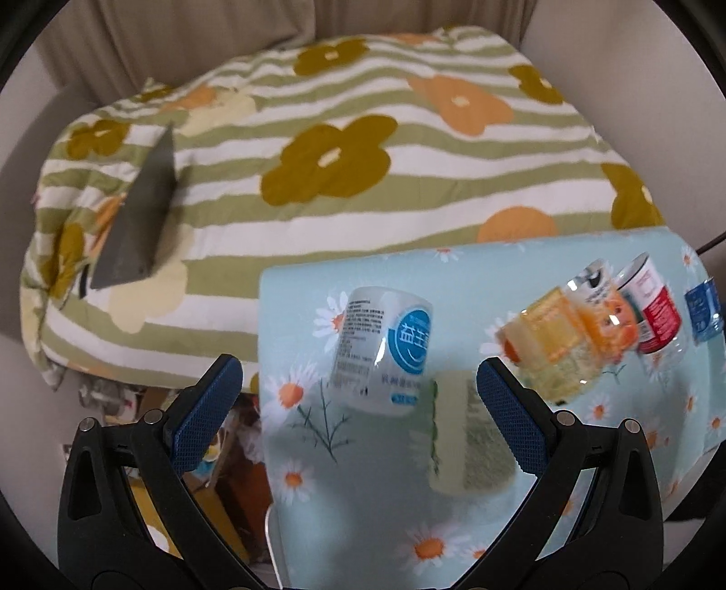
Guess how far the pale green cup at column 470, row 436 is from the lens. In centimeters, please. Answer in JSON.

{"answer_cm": 13.6}

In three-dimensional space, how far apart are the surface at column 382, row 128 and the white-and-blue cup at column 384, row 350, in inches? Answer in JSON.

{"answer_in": 20.1}

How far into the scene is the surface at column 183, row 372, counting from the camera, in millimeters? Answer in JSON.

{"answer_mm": 497}

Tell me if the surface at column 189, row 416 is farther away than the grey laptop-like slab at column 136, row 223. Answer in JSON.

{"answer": false}

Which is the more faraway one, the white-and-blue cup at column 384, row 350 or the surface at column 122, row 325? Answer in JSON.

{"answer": "surface at column 122, row 325"}

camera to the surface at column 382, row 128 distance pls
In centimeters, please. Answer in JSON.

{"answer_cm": 52.4}

